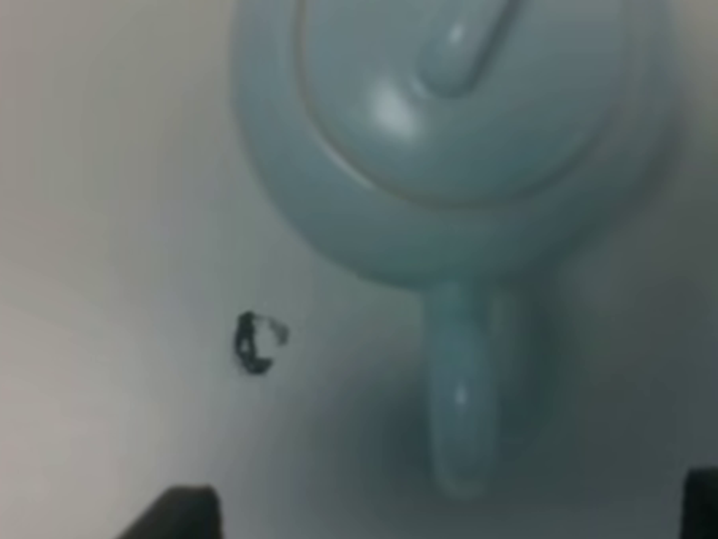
> Which one is closer up, the spot at (100, 26) or the teapot seen at (455, 72)?
The teapot seen at (455, 72)
> In this picture, how far from the camera is the spot at (688, 405)? (Unit: millimetres)
Around 205 mm
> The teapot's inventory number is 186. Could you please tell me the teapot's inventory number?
It's 186.
> Is it the spot at (64, 271) or the spot at (476, 18) that's closer to the camera?
The spot at (476, 18)
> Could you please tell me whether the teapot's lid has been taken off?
No, the lid is on the teapot.
> The spot at (656, 341) is how far from the teapot seen at (455, 72)? (Unit: millimetres)
Around 100 mm
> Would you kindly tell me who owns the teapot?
I can't tell from the photo.
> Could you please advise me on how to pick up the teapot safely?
Grip its side handle firmly and keep it level so that the lid doesn't slip off.
